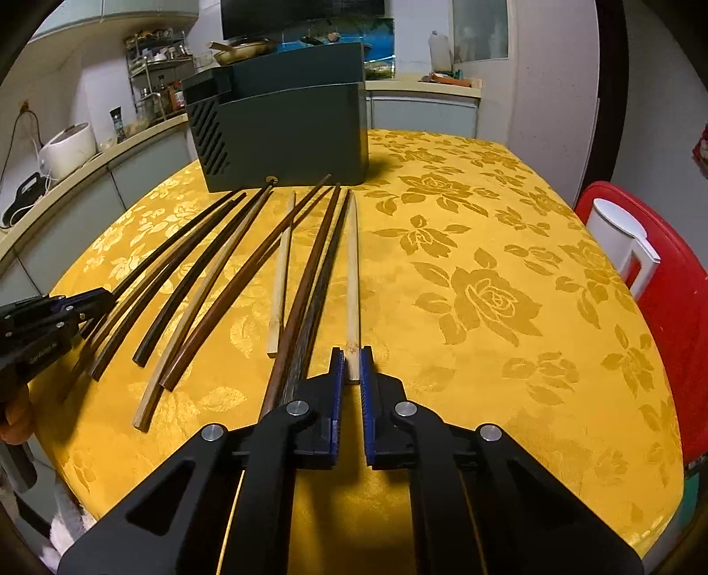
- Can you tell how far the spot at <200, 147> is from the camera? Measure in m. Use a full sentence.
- Relative to the camera, the spot at <200, 147> sits at a depth of 0.269 m.
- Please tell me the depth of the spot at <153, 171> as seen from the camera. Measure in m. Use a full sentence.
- The camera sees the spot at <153, 171> at a depth of 0.773 m.
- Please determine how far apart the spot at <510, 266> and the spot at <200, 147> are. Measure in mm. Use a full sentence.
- The vector from the spot at <510, 266> to the spot at <200, 147> has a length of 358 mm.
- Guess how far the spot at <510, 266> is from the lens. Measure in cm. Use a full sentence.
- The spot at <510, 266> appears at a camera distance of 17.7 cm.
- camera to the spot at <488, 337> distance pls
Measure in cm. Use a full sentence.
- The spot at <488, 337> lies at roughly 13.7 cm from the camera.
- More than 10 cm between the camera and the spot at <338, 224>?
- Yes
